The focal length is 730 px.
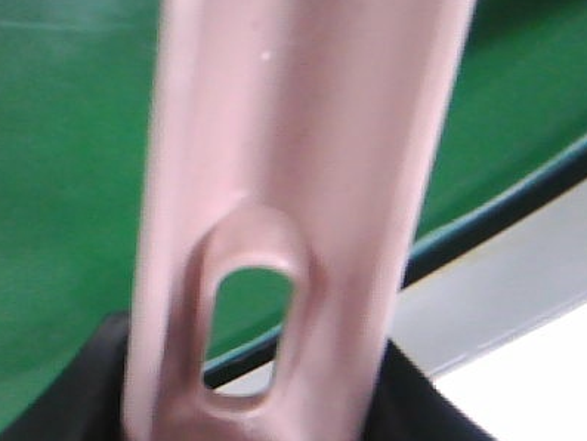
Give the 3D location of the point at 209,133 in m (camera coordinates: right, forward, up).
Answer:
(-0.012, 0.106, 0.013)

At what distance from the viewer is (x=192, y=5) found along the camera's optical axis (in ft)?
0.350

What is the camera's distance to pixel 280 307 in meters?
0.221

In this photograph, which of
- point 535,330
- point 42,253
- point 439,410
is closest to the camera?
point 439,410

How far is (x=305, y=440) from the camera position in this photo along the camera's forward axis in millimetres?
81

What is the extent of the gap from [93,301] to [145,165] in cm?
6.0

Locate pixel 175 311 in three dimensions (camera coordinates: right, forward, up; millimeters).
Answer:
(-17, 103, -13)

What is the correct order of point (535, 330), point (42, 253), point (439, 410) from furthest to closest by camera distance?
point (42, 253)
point (535, 330)
point (439, 410)

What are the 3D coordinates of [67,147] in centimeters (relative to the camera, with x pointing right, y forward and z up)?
(-6.0, 18.8, 1.9)

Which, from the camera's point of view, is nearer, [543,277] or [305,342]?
[305,342]

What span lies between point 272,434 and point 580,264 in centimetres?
11.8

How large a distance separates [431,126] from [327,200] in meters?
0.018

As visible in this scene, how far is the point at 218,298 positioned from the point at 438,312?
6.1 cm

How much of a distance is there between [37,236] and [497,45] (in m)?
0.135

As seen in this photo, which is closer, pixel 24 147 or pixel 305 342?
pixel 305 342

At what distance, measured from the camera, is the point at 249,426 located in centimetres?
10.1

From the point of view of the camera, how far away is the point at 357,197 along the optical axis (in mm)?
103

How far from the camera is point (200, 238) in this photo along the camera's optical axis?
0.108m

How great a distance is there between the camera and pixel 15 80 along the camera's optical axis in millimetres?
173

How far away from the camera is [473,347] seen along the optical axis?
0.620ft

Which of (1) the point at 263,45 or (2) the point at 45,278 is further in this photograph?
(2) the point at 45,278

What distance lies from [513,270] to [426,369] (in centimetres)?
3.4

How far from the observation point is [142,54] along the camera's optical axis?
16.9cm
